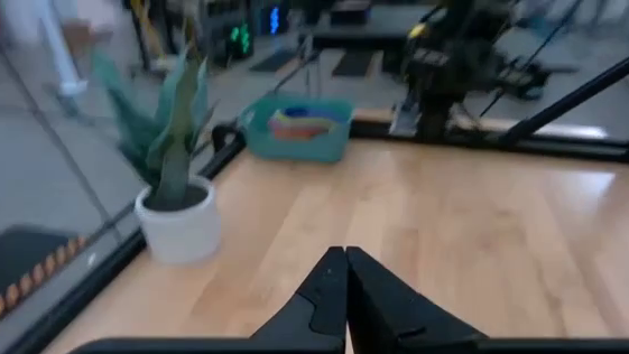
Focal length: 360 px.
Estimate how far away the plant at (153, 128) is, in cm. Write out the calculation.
Real size ≈ 9.4 cm
Endpoints: (121, 133), (207, 120)
Size in pixels = √((207 - 121)² + (133 - 120)²) = 87 px
Distance from the camera = focal length · real size / size in pixels = 360 · 9.4 / 87 = 38.9 cm
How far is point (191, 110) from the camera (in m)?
0.371
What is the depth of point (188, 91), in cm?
34.1
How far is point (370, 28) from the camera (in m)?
1.048
